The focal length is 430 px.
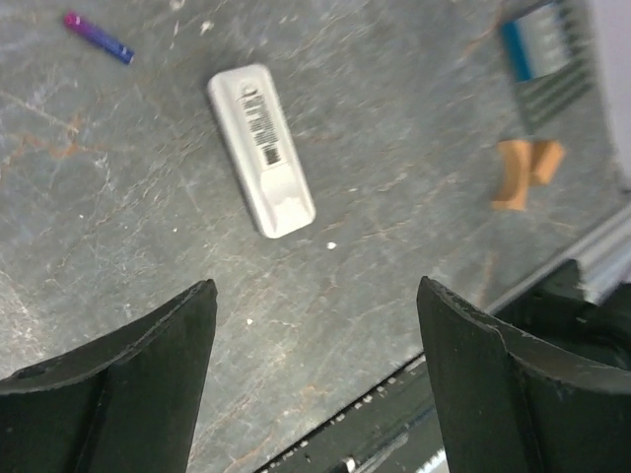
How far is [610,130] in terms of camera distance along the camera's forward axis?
2.060 feet

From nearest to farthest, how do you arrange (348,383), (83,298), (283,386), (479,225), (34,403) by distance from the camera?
(34,403) < (83,298) < (283,386) < (348,383) < (479,225)

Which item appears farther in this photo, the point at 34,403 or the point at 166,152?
the point at 166,152

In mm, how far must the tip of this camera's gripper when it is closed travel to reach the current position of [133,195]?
211

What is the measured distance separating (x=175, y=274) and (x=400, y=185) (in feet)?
0.739

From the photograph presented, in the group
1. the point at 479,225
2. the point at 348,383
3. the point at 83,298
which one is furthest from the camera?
the point at 479,225

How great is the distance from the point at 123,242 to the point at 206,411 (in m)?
0.151

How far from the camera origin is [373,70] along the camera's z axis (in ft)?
1.285

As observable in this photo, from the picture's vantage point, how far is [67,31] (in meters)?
0.281

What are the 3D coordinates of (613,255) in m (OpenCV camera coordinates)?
(0.430, 0.028, 0.599)

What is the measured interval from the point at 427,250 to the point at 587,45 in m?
0.360

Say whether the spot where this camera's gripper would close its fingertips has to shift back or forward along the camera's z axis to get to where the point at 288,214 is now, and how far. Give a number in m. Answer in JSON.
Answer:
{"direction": "forward", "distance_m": 0.194}

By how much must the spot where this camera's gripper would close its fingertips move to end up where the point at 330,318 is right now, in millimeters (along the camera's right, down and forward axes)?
(14, 56, 243)

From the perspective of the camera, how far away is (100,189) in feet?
0.975

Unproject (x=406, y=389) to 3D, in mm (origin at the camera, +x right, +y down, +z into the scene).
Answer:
(95, 159, 438)

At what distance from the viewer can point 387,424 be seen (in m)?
0.430

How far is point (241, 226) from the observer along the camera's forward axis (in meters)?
0.346

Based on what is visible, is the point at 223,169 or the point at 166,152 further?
the point at 223,169

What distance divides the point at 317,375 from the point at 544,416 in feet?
1.115

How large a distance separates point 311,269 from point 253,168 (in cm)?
10.6

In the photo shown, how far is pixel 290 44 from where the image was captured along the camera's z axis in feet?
1.158

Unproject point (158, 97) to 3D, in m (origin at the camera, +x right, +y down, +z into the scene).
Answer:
(-0.114, -0.102, 0.310)

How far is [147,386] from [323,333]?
31.0cm

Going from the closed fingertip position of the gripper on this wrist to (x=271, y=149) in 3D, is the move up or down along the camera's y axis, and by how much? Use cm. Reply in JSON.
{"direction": "up", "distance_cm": 8.7}

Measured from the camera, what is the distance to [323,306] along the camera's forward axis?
0.387 m

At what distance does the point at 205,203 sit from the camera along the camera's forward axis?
1.087 ft
